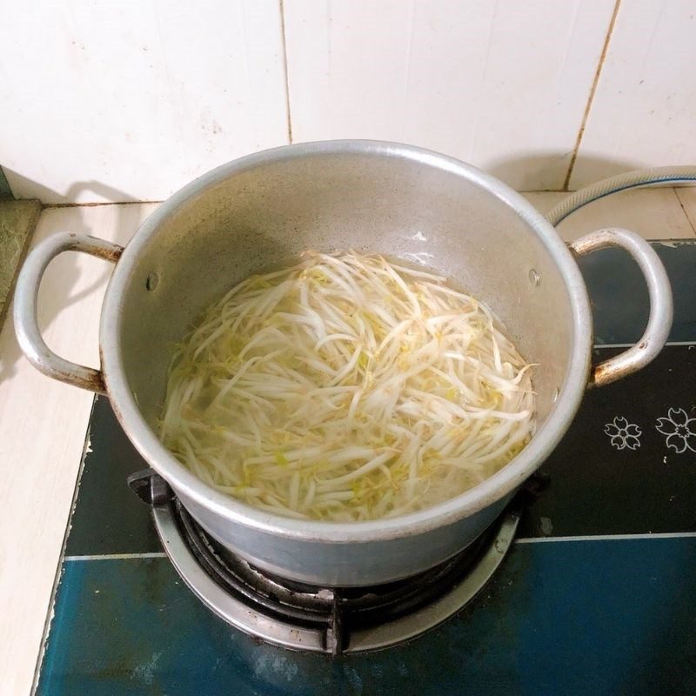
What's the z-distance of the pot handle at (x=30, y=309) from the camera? Approximately 18.7 inches.
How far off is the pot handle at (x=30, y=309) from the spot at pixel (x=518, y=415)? ~10.6 inches
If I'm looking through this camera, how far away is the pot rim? 17.1 inches from the camera.
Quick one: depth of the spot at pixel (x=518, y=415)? Roughly 22.7 inches.
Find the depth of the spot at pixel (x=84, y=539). Close to 22.9 inches.
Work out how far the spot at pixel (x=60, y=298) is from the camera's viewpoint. Maybe 27.8 inches.
